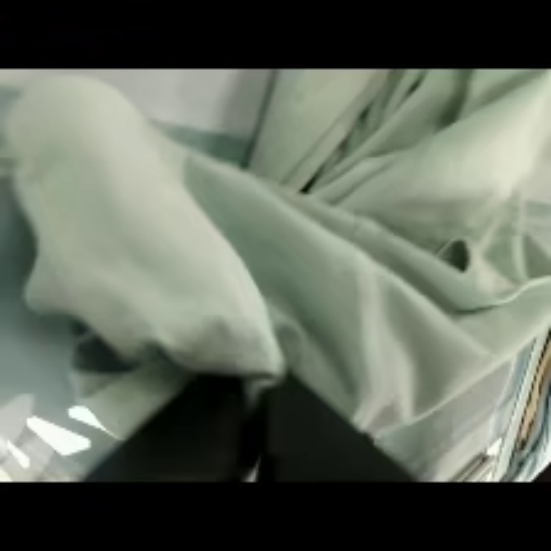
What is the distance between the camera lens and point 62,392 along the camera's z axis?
7.61 inches

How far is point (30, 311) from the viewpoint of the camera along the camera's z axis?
0.174 m

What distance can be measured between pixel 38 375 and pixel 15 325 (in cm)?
2.0

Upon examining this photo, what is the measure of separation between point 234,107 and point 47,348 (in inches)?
4.25

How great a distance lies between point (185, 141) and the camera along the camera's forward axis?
0.671 feet

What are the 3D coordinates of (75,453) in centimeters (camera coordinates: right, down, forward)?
(-6.3, 5.9, 20.5)

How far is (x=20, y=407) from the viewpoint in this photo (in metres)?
0.184

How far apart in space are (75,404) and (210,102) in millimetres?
114

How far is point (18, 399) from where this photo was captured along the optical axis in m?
0.182

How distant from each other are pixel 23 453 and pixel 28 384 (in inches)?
0.95

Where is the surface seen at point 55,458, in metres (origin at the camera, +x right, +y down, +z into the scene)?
(-0.068, 0.059, 0.199)

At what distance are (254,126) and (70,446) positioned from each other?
135 mm

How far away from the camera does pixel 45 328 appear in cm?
18.0

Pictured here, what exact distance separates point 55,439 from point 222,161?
11.4 centimetres

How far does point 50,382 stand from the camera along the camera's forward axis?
0.189 meters

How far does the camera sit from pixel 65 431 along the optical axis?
7.83 inches

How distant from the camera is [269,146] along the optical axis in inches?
9.06

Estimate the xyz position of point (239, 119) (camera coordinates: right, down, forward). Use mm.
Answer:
(-6, -62, 221)
